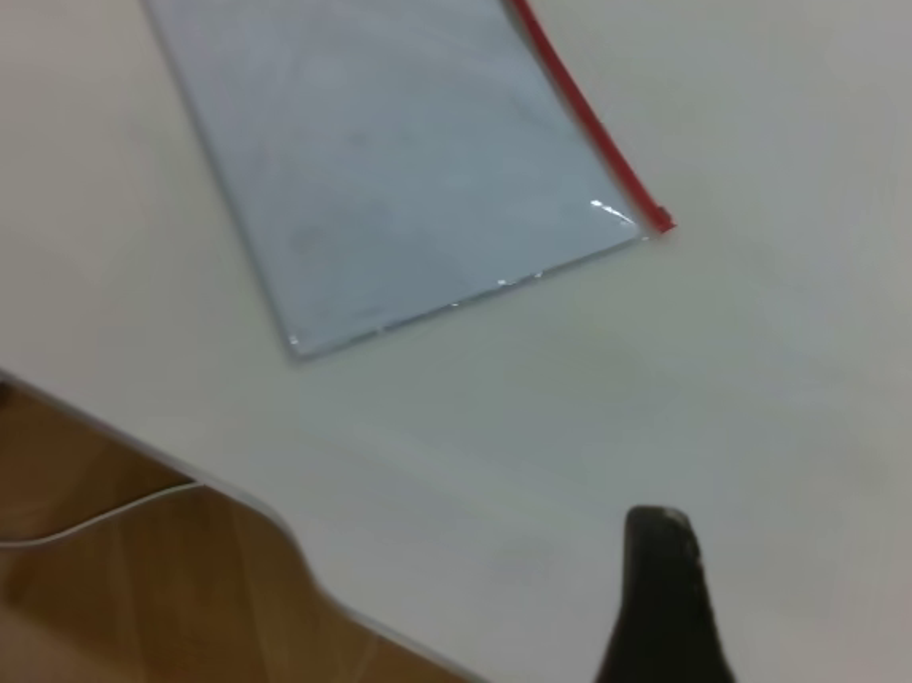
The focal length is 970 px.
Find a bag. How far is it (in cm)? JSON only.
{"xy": [384, 124], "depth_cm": 59.8}
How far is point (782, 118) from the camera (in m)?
0.64
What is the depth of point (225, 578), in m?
1.09
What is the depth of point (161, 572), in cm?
109.6
